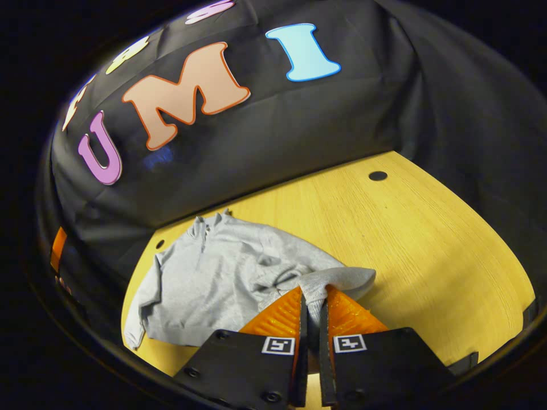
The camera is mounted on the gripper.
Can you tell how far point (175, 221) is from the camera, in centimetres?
76.6 cm
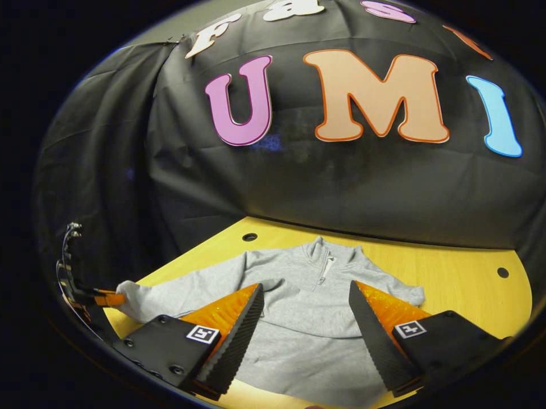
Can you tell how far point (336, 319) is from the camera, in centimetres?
25.5 cm
